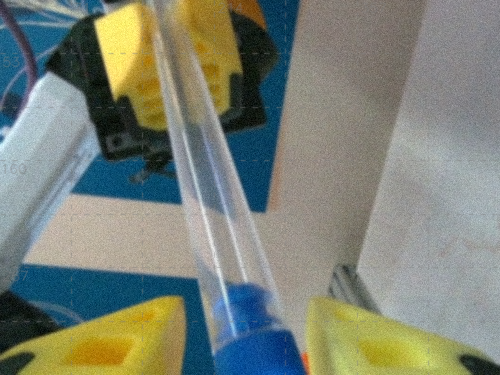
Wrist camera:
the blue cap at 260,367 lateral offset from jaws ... right 0.002 m
